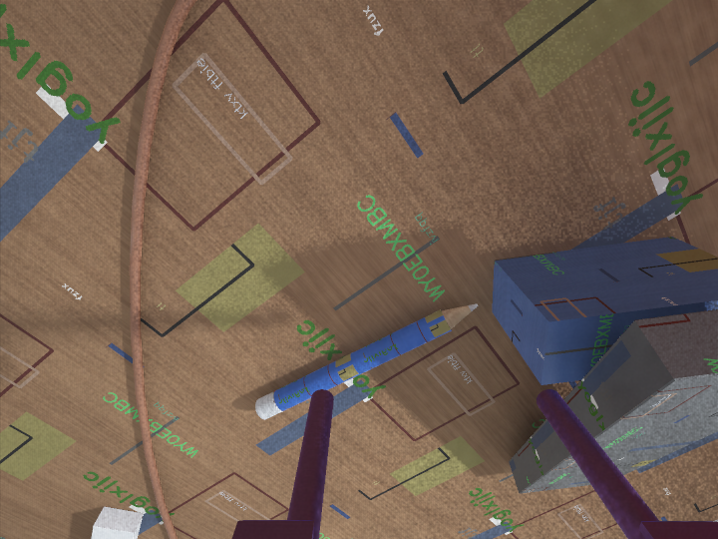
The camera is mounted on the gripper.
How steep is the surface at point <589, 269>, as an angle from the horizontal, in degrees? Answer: 90°
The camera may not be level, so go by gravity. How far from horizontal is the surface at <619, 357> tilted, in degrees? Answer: 90°
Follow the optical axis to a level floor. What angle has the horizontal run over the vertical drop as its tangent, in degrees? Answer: 26°
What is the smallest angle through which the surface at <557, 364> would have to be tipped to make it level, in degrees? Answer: 0°
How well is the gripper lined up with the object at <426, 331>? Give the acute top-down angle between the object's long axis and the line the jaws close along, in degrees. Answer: 30°
